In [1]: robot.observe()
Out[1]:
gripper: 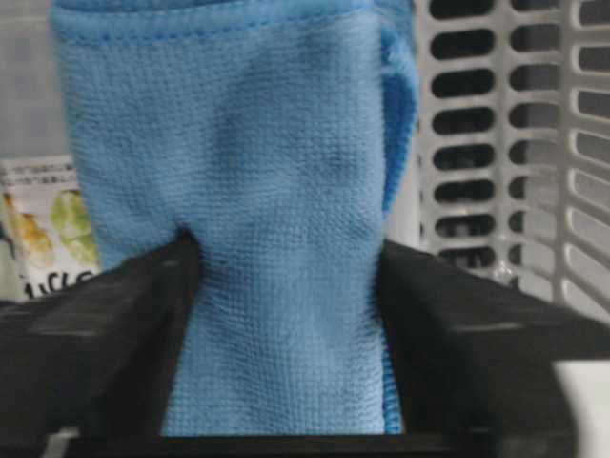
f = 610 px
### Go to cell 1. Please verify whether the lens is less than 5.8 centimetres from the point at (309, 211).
no

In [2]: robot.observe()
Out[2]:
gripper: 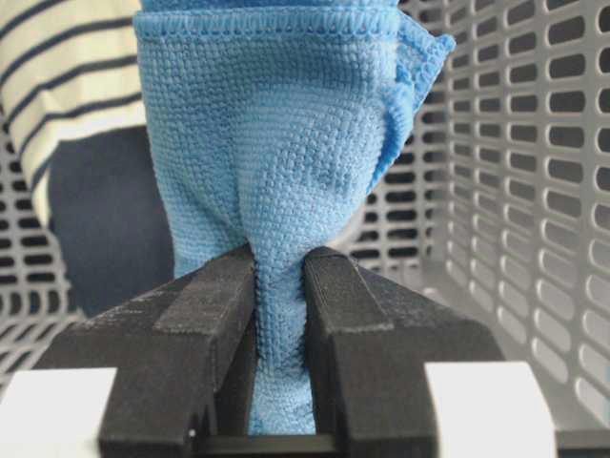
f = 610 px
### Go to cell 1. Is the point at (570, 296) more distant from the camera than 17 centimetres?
yes

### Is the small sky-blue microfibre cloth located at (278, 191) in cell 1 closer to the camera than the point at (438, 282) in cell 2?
yes

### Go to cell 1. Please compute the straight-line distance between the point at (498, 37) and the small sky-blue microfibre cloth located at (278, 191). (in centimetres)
10.6 centimetres

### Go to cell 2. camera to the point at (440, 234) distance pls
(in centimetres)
43.3 centimetres

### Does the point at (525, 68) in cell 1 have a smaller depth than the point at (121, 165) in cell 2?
yes

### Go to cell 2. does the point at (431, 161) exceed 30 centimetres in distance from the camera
yes

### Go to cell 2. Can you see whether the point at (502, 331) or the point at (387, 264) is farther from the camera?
the point at (387, 264)

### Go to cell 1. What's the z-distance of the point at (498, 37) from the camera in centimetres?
19.5 centimetres

